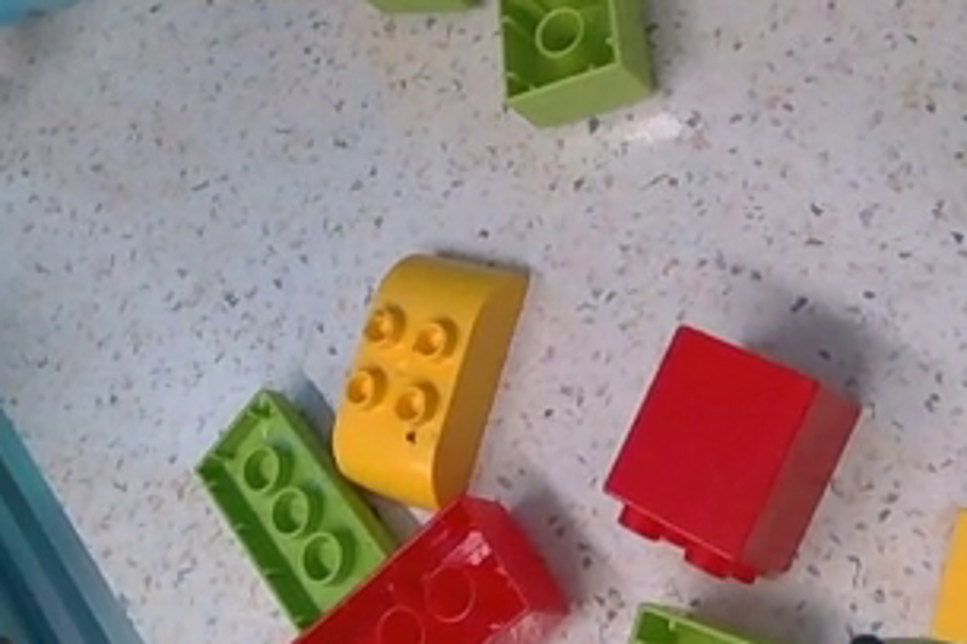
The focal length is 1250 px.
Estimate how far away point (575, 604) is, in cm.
28.4
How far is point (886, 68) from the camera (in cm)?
27.9
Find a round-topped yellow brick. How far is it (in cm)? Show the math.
Pixel: (429, 375)
Opposite edges: (387, 500), (457, 259)
Apparent size = sqrt((457 - 387)^2 + (500 - 259)^2) = 251 px
Actual size ≈ 6.2 cm
Distance = focal length * actual size / apparent size = 1250 * 6.2 / 251 = 30.9 cm
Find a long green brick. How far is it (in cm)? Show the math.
Pixel: (296, 502)
Opposite edges: (239, 542), (334, 473)
Apparent size = sqrt((334 - 239)^2 + (542 - 473)^2) = 117 px
Actual size ≈ 3.2 cm
Distance = focal length * actual size / apparent size = 1250 * 3.2 / 117 = 34.2 cm
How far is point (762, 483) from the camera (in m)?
0.236
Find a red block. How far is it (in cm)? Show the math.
Pixel: (724, 455)
Opposite edges: (635, 416), (819, 501)
Apparent size = sqrt((819 - 635)^2 + (501 - 416)^2) = 203 px
Actual size ≈ 4.1 cm
Distance = focal length * actual size / apparent size = 1250 * 4.1 / 203 = 25.2 cm
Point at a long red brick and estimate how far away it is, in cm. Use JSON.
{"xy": [413, 632], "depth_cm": 28.0}
